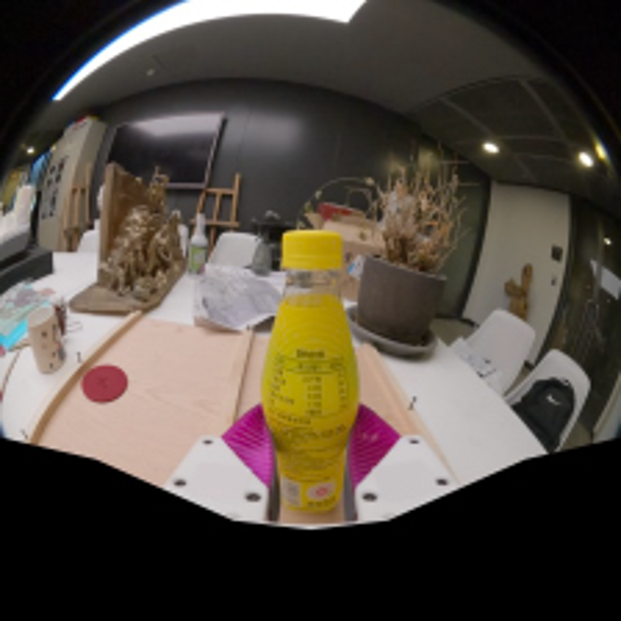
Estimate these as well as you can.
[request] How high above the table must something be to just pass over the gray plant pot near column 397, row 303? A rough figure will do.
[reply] 19 cm.
